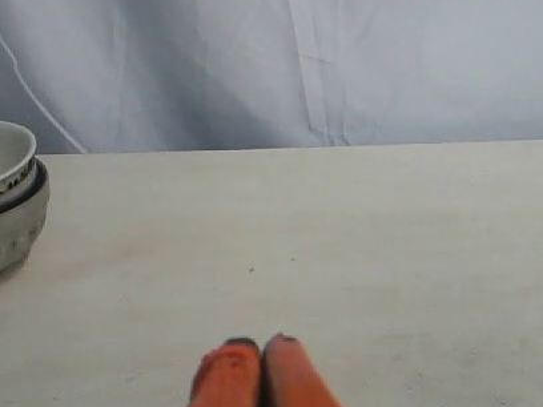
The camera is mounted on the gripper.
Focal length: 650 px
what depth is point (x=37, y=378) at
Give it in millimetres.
Around 386 millimetres.

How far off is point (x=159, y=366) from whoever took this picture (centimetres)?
Close to 39.5 centimetres.

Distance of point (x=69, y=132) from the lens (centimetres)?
I'd estimate 73.2 centimetres.

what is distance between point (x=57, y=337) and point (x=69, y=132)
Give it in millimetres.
That's roughly 366 millimetres.

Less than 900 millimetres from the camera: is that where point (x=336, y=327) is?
Yes

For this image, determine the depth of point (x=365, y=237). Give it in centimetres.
Its depth is about 53.1 centimetres.

